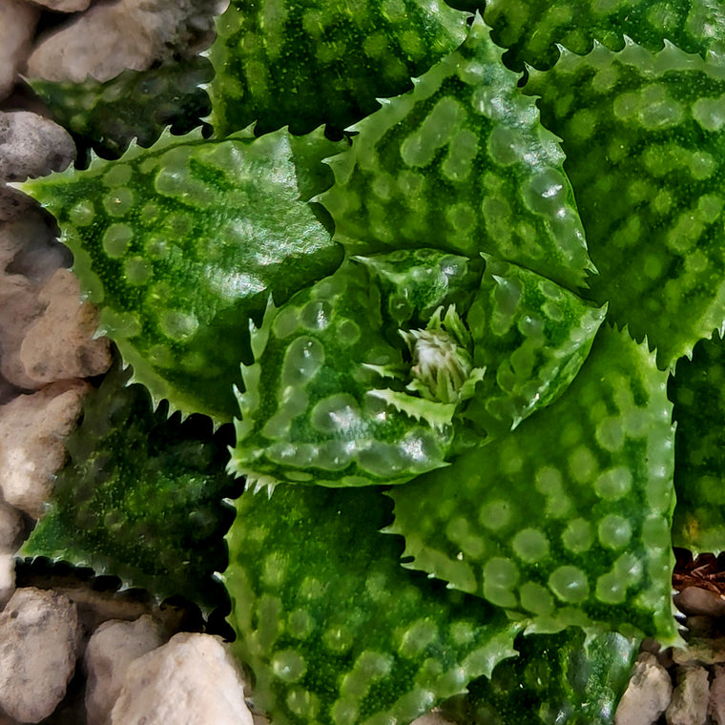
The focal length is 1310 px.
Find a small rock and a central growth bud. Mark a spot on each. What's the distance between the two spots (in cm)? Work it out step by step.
Small rock: at (183, 686), depth ≈ 11.0 cm
Central growth bud: at (440, 357), depth ≈ 10.7 cm
Offset across the image ≈ 3.5 cm
Depth offset = 11.0 − 10.7 = 0.3 cm
Distance = √(offset across the image² + depth offset²) = √(3.5² + 0.3²) = 3.5 cm
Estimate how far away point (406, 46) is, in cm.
11.6
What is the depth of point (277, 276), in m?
0.116
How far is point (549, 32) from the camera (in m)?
0.119
